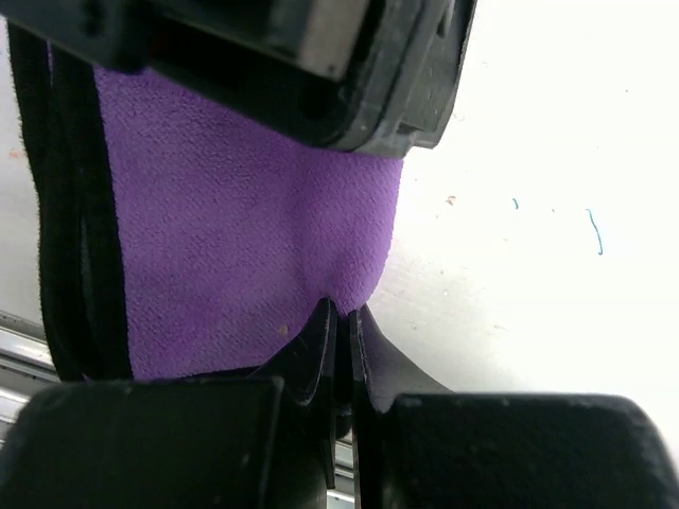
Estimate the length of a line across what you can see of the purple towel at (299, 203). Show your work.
True span: about 9.7 cm
Edge pixels: (119, 226), (397, 192)
Span in pixels = sqrt((397 - 119)^2 + (226 - 192)^2) = 280 px
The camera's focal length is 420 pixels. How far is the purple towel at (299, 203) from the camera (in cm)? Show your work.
Distance from the camera = focal length * true span / span in pixels = 420 * 9.7 / 280 = 14.5 cm
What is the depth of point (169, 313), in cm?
15.1
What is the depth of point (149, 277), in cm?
14.8
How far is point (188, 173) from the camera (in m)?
0.146
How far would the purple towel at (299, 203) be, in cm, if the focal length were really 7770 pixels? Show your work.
Distance from the camera = focal length * true span / span in pixels = 7770 * 9.7 / 280 = 269.2 cm
